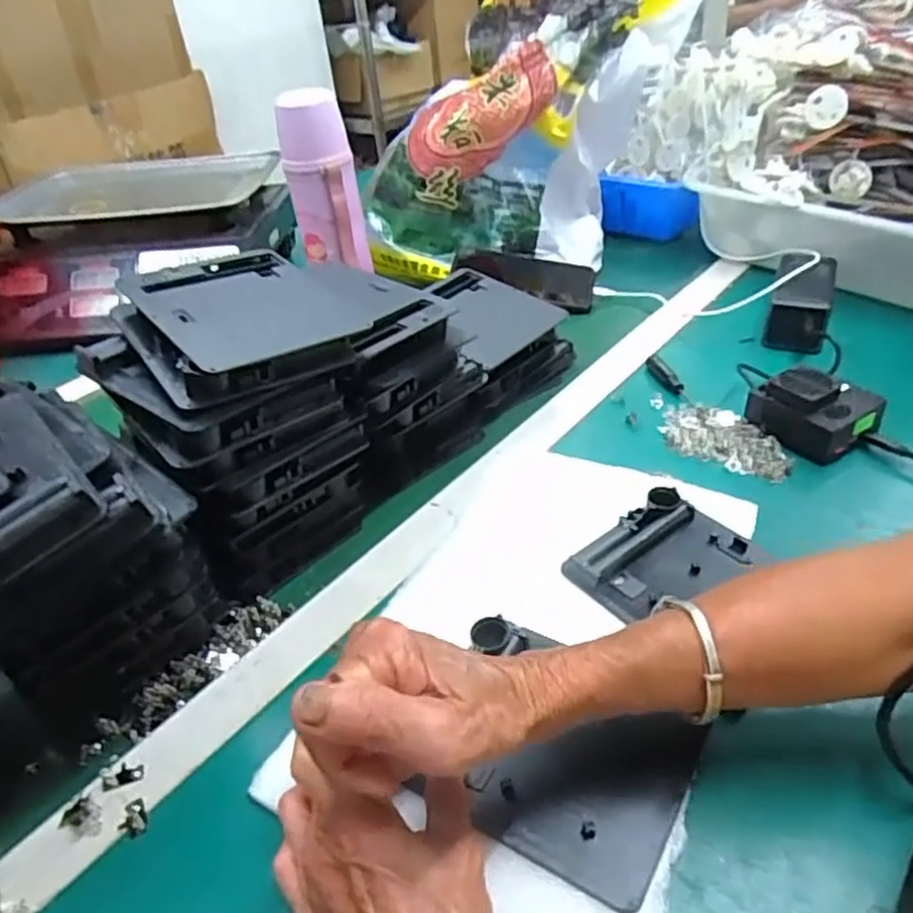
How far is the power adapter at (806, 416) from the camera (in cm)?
56.5
